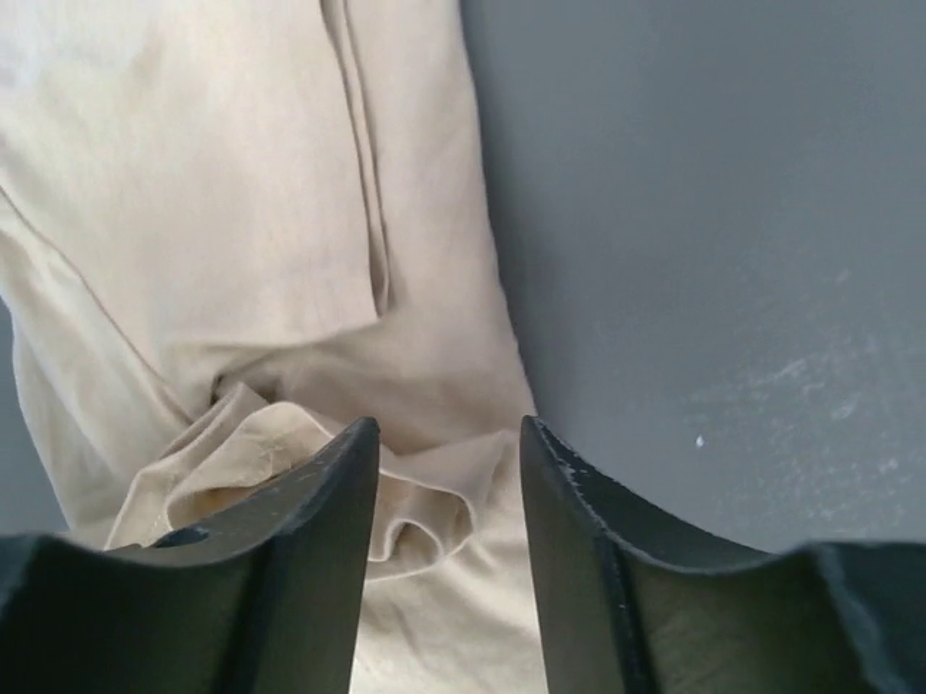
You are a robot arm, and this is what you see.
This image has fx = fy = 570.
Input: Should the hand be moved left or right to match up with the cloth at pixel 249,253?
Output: left
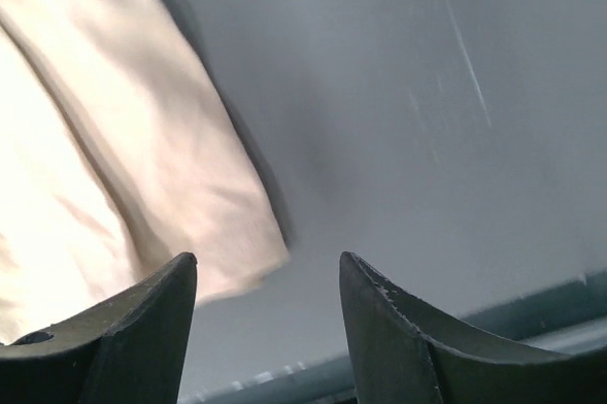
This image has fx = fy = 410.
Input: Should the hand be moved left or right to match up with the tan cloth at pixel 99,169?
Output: left
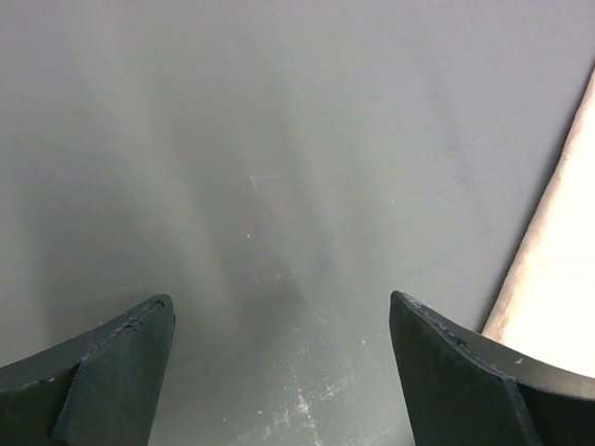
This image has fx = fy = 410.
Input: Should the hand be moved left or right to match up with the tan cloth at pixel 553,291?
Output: right
